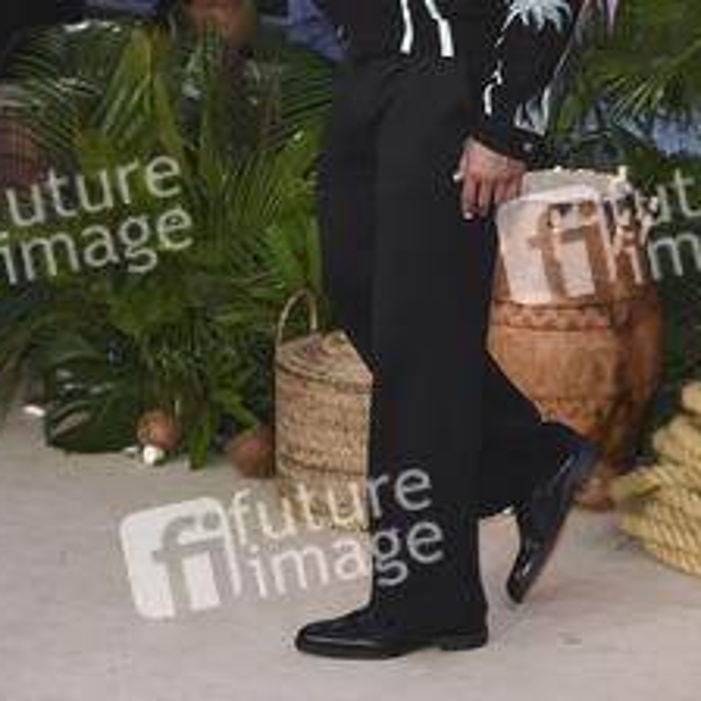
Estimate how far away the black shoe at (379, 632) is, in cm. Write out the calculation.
Edge pixels: (297, 632), (487, 630)
Physical size across the line of sight ~ 32.4 cm
Size in pixels = sqrt((487 - 297)**2 + (632 - 630)**2) = 190 px
Focal length ~ 2960 px
Distance from the camera = focal length * physical size / size in pixels = 2960 * 32.4 / 190 = 504.8 cm
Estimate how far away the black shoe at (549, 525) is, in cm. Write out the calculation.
Edge pixels: (583, 435), (508, 595)
Physical size across the line of sight ~ 31.1 cm
Size in pixels = sqrt((583 - 508)**2 + (595 - 435)**2) = 177 px
Distance from the camera = focal length * physical size / size in pixels = 2960 * 31.1 / 177 = 520.1 cm
